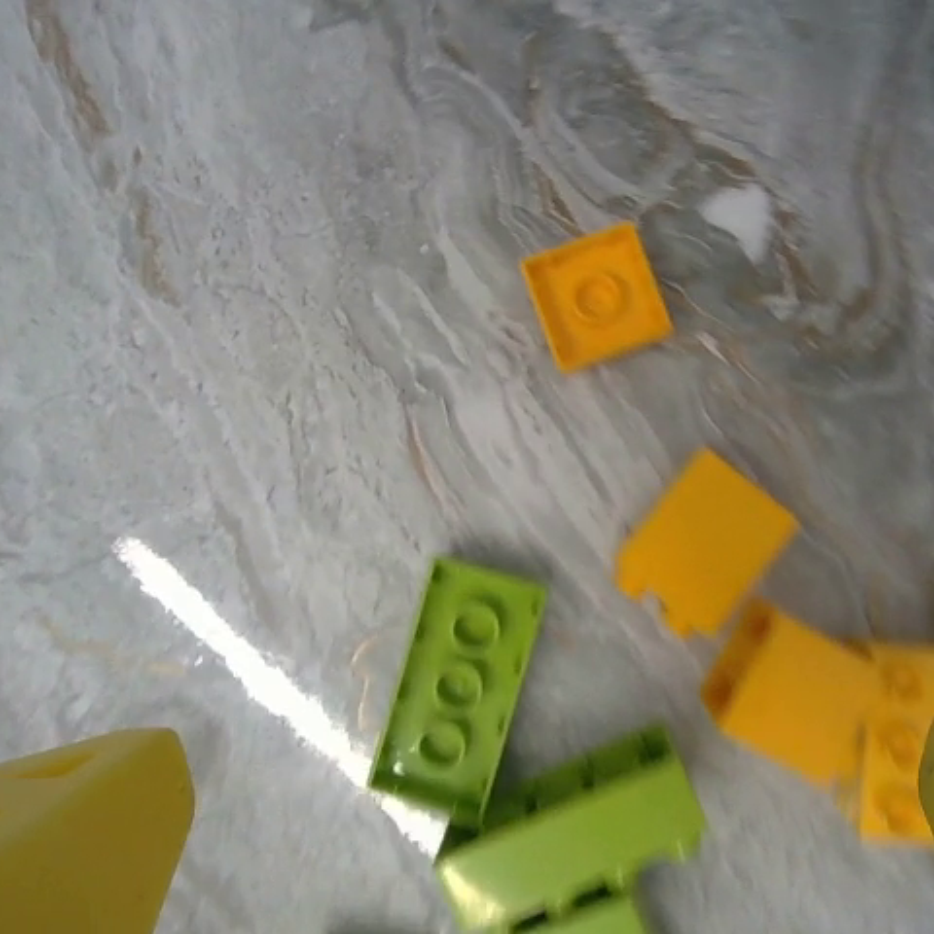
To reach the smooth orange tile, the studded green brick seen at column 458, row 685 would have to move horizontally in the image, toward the right.
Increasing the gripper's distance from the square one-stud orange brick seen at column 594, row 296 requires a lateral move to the left.
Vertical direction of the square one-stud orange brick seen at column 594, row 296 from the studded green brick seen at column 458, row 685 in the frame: up
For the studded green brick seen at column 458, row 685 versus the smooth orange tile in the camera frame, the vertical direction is down.
